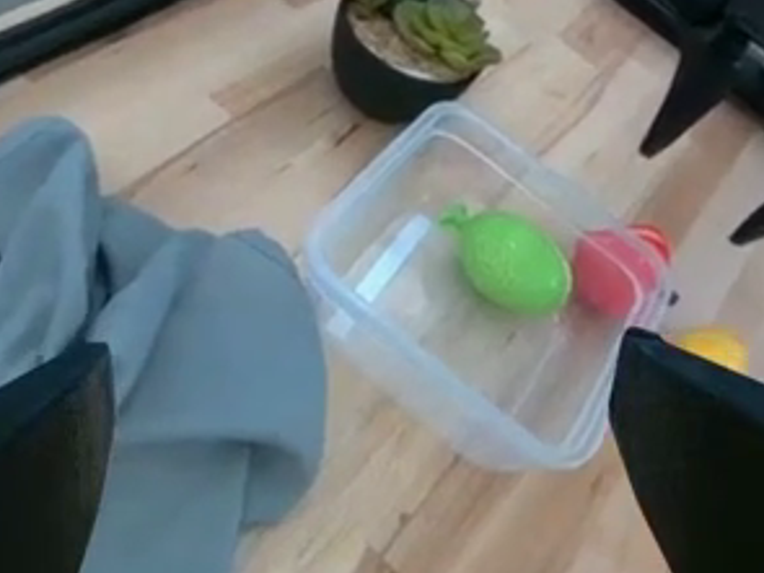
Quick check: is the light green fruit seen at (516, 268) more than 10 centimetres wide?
no
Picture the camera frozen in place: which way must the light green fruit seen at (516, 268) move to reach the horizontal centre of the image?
left
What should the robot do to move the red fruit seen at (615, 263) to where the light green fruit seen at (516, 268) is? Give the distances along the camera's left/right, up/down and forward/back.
6.1 centimetres to the left, 0.2 centimetres down, 1.4 centimetres back
